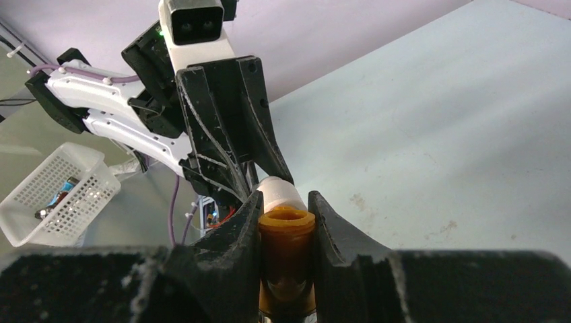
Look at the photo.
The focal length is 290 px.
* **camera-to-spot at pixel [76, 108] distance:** 46.9 cm.
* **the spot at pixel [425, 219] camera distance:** 43.4 cm.
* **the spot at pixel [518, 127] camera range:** 47.1 cm.
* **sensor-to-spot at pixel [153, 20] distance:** 63.1 cm.
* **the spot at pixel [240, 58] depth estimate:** 25.7 cm.
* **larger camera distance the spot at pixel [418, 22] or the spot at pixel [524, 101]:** The spot at pixel [418, 22].
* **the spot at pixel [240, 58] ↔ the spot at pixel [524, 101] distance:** 51.2 cm.
